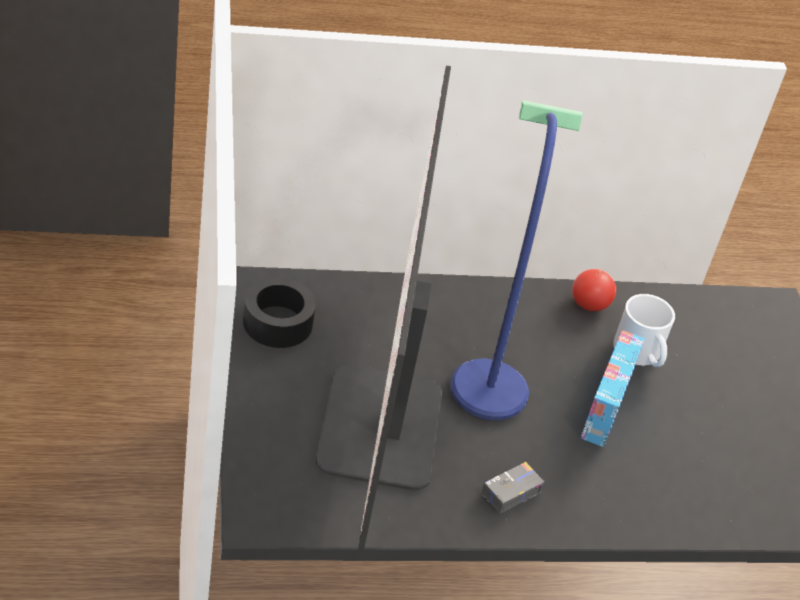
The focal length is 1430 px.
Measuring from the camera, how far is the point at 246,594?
2.84 meters

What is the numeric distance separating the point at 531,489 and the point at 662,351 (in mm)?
354

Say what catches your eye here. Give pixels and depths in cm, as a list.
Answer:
- monitor (368, 384): 220.2 cm

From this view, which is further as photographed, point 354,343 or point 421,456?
point 354,343

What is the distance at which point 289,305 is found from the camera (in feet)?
7.56

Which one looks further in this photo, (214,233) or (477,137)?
(477,137)

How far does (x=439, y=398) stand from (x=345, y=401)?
14.7cm

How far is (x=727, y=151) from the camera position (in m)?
2.75

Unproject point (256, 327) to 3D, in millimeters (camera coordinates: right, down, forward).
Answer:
(-223, 43, 2228)

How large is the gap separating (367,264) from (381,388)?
0.70m

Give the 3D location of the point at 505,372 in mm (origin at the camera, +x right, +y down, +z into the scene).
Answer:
(166, 114, 2252)

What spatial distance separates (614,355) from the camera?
2.21 m

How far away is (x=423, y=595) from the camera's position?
2.90 metres

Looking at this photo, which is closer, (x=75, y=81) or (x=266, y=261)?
(x=266, y=261)

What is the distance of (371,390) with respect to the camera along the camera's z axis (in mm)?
2193

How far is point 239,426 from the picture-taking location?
2.12 meters

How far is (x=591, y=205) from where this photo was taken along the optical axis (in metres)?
2.82

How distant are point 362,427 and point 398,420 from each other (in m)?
0.07
